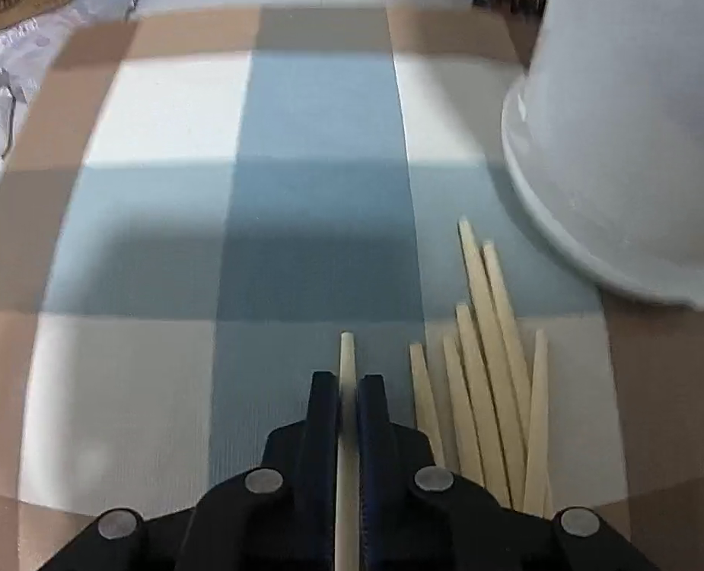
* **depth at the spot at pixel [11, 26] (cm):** 63.6
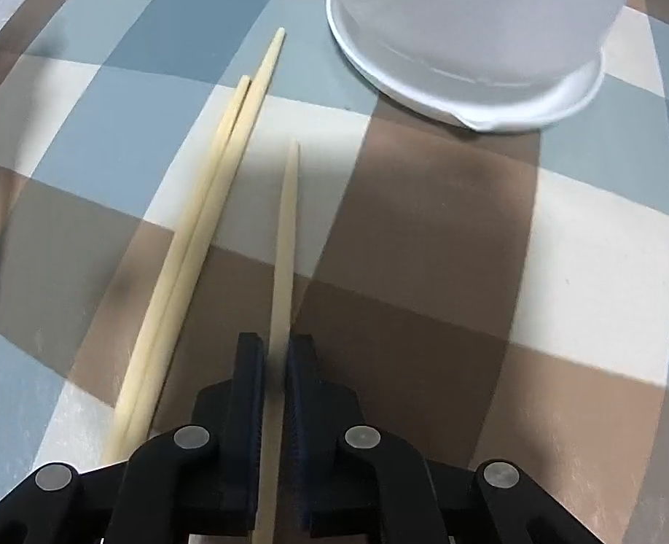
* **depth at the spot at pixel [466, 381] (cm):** 12.5
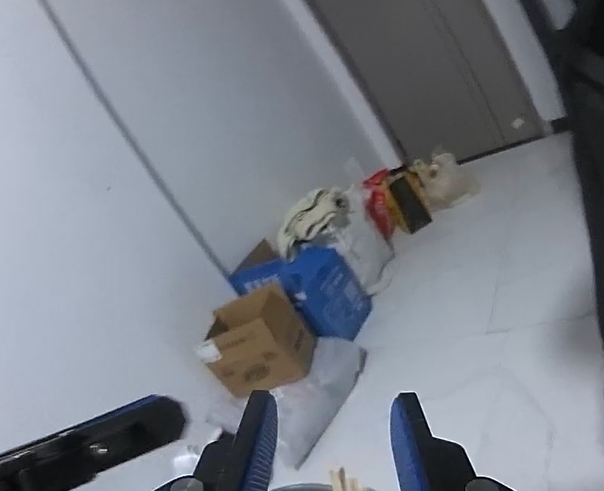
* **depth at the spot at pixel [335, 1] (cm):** 215.6
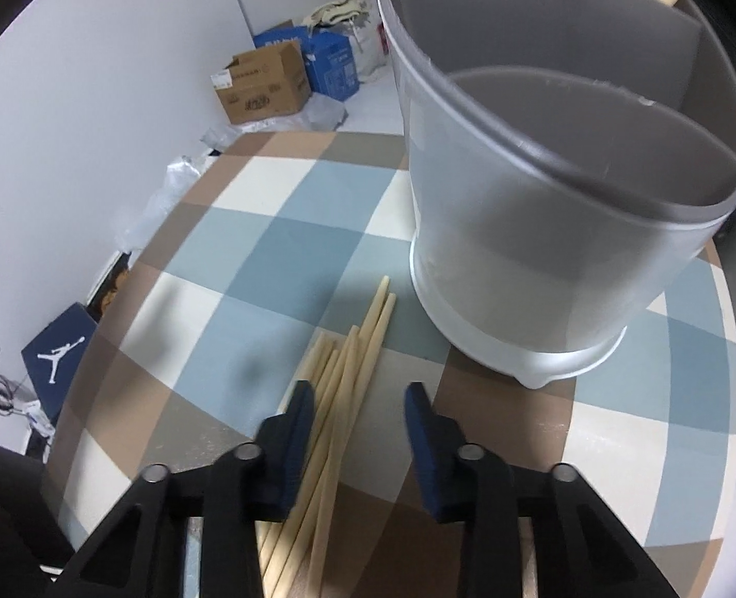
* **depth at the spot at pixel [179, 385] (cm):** 14.5
